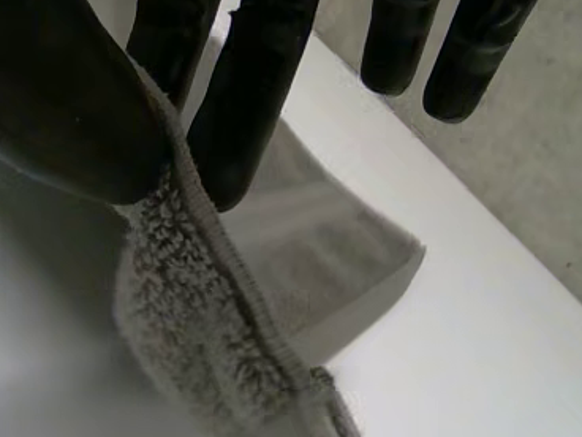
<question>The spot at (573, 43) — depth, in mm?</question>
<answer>645 mm.</answer>
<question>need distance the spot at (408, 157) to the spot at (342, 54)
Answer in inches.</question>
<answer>7 in.</answer>
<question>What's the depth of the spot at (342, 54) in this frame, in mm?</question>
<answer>761 mm.</answer>
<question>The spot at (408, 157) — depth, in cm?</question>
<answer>67 cm.</answer>
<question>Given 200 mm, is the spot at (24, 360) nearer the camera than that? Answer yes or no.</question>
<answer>No.</answer>
